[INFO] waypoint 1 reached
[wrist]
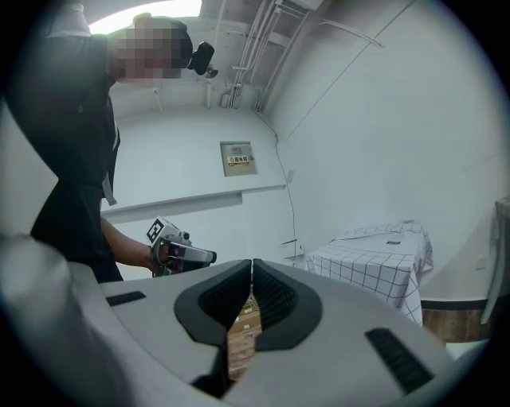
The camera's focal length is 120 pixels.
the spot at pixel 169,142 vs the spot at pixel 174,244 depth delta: 1.15 meters
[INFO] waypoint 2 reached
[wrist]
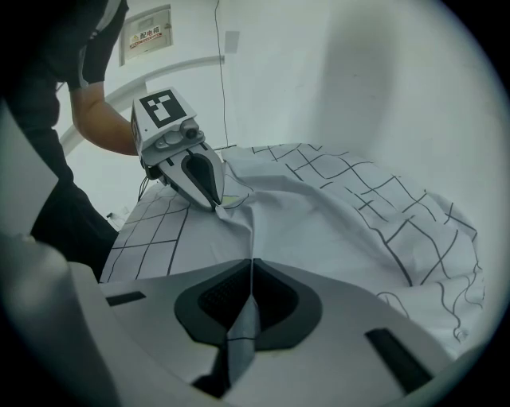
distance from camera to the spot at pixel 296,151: 0.33 meters
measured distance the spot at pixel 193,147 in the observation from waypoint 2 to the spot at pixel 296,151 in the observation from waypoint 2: 0.27 meters
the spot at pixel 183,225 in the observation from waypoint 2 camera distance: 0.17 meters
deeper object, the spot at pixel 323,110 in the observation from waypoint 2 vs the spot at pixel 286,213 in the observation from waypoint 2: the spot at pixel 323,110 in the observation from waypoint 2
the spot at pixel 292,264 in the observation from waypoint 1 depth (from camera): 1.57 meters
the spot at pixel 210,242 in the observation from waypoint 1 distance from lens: 1.42 meters
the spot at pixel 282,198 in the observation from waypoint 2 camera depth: 0.17 meters
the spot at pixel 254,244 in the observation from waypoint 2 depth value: 0.13 meters
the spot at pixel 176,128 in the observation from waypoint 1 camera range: 1.45 meters
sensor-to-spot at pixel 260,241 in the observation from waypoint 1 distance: 1.53 meters
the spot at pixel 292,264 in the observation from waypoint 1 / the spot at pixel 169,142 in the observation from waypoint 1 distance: 2.45 meters
